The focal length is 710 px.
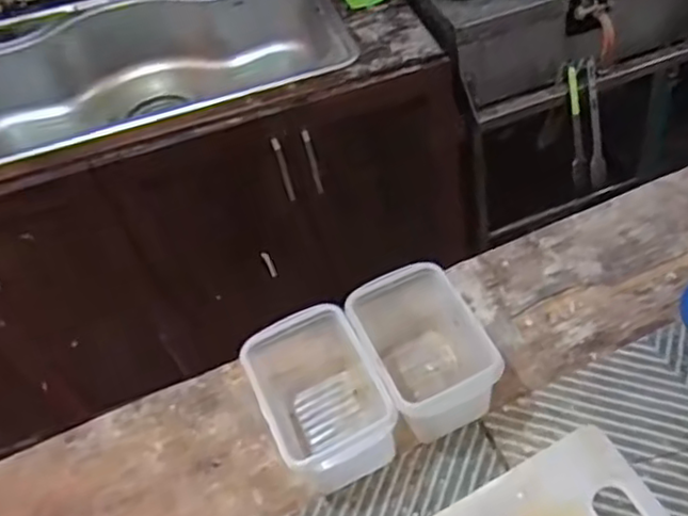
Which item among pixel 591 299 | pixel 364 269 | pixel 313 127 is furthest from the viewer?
pixel 364 269

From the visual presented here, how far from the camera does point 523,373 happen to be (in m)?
0.726

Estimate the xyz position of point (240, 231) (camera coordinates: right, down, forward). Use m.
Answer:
(-0.203, -0.053, 1.480)

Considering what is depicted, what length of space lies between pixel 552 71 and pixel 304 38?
58.6 cm

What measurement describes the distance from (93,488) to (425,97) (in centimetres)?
89.6

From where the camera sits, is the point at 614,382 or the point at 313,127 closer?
the point at 614,382

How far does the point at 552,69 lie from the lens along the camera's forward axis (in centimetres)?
137.9

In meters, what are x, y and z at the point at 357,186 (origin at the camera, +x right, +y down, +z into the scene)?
(0.032, -0.146, 1.437)

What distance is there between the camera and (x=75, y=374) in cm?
160.4

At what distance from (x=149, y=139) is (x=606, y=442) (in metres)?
0.927

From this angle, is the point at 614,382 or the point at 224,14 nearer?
the point at 614,382

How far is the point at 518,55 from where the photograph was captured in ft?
4.431

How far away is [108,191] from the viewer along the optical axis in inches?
53.70

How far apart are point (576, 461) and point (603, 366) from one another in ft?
0.367

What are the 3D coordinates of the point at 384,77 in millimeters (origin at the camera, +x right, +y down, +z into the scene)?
(77, -332, 1294)

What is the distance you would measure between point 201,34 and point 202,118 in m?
0.450

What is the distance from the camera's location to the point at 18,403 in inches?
64.35

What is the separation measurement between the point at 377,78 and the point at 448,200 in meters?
0.357

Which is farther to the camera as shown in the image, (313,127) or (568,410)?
(313,127)

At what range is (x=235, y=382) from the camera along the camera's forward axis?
785 mm

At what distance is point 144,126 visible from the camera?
1.258 metres

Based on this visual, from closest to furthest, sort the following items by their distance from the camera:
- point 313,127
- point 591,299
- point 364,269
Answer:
point 591,299 < point 313,127 < point 364,269

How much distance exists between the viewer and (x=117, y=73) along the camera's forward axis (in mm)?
1676
